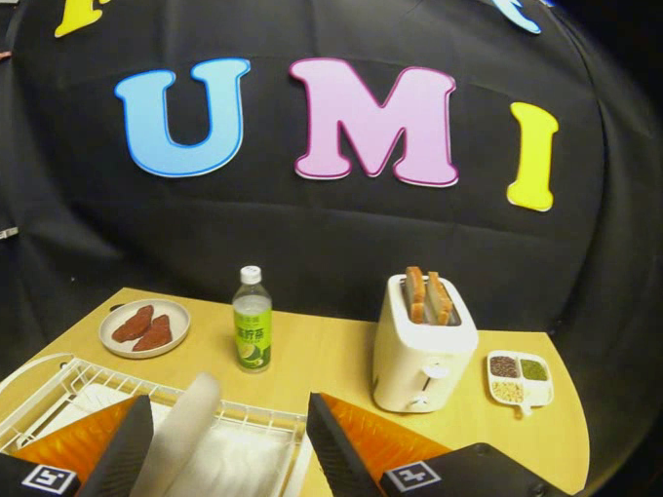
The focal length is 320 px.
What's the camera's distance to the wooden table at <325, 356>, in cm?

56.6

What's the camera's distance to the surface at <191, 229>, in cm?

67.7

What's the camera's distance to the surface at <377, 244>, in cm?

69.8

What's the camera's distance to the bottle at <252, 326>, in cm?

45.3

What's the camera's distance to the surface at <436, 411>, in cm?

44.6

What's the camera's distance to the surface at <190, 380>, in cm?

45.0

